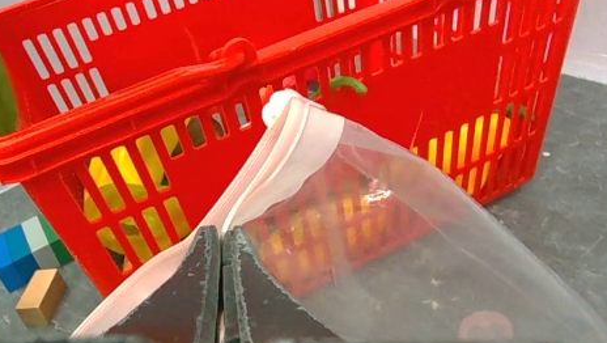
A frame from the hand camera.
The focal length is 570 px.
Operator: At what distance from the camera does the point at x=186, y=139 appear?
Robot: around 32.7 centimetres
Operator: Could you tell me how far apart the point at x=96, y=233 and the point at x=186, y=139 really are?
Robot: around 8.0 centimetres
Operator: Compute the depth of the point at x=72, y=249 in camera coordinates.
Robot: around 33.2 centimetres
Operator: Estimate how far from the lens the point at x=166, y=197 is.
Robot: around 34.2 centimetres
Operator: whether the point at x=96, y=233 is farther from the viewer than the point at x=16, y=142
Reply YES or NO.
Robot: YES
